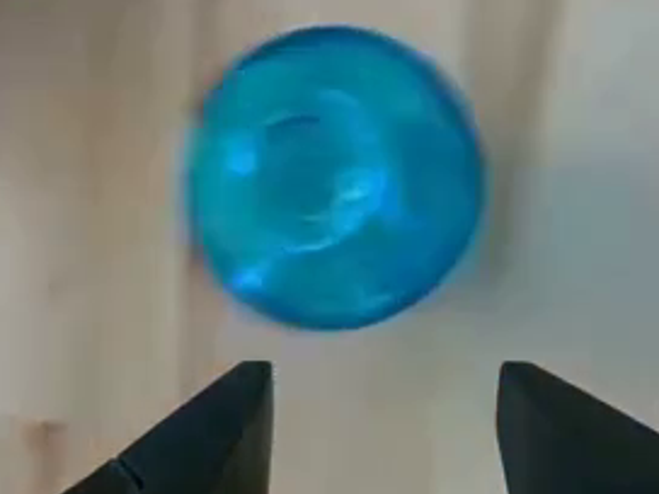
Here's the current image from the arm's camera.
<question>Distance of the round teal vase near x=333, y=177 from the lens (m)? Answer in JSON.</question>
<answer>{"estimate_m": 0.161}</answer>
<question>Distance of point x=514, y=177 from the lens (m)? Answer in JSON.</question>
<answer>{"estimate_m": 0.245}</answer>
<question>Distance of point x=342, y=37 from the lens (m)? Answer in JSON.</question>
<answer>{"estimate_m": 0.169}</answer>
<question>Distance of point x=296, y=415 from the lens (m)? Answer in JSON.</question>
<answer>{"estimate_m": 0.260}</answer>
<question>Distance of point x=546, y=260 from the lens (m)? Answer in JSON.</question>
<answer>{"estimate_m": 0.242}</answer>
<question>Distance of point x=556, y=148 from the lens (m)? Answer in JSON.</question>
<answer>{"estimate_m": 0.243}</answer>
